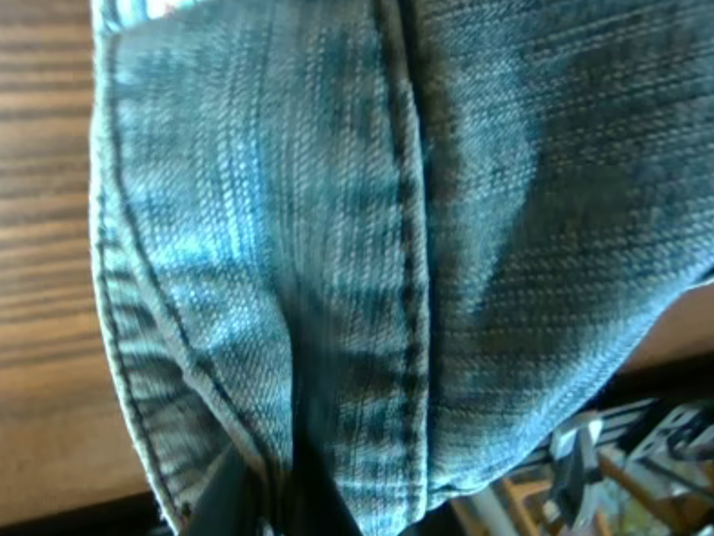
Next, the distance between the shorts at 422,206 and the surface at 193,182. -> approx. 5.2 cm
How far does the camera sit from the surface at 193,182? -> approx. 11.1 cm
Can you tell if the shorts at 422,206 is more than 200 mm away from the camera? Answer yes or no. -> no
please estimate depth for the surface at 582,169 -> approx. 15.0 cm
